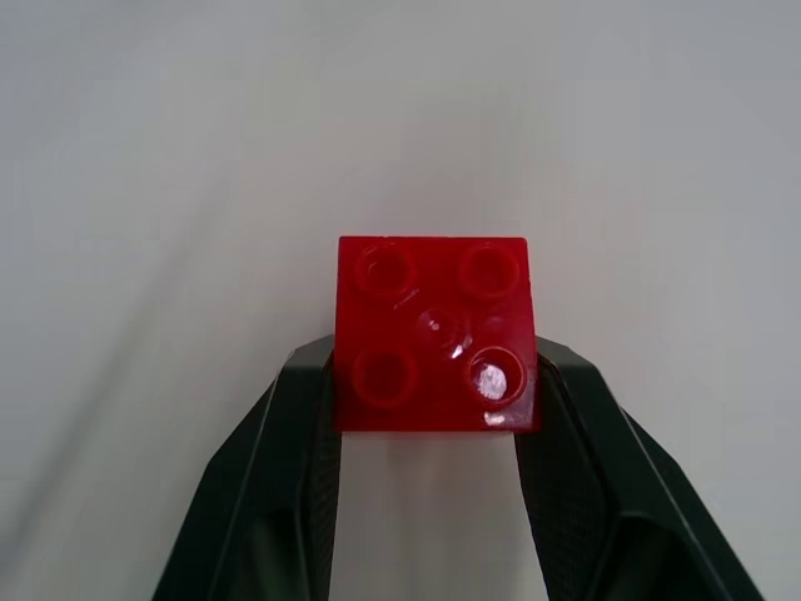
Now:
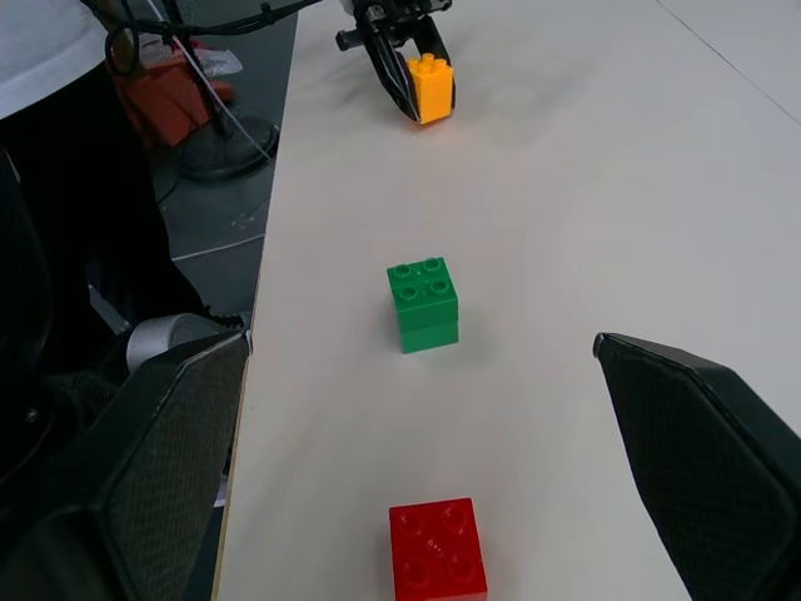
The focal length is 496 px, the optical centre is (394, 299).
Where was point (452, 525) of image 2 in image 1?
moved
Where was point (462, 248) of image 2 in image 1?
out of view
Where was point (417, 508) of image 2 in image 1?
moved
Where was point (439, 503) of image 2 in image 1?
moved
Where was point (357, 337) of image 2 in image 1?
out of view
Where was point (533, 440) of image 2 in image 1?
[85, 241]
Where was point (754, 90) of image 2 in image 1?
out of view
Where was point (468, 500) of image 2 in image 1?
moved
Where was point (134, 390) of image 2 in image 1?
on the gripper
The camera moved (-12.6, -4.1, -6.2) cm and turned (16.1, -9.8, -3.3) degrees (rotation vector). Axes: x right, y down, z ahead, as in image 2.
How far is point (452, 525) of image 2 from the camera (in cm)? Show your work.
In image 1: it moved, so can't triangulate
Estimated depth ≈ 16.9 cm
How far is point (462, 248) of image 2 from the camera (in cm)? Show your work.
In image 1: out of view, so can't triangulate
Estimated depth ≈ 30.6 cm
